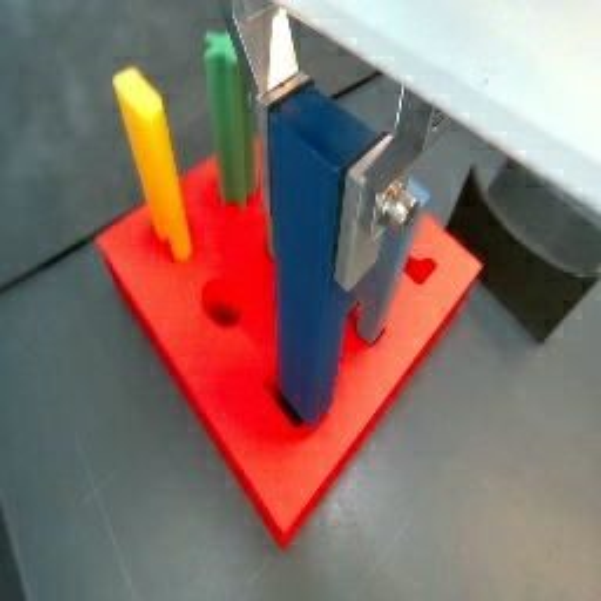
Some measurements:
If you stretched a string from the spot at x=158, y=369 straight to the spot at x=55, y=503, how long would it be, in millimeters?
~98 millimeters.

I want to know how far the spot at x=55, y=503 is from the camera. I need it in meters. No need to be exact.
~0.26 meters.

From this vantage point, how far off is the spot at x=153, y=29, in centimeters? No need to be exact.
~37 centimeters.

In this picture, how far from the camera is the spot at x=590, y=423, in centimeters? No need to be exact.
~30 centimeters.

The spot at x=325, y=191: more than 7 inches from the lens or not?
Nope.

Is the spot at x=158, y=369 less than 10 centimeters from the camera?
Nope.

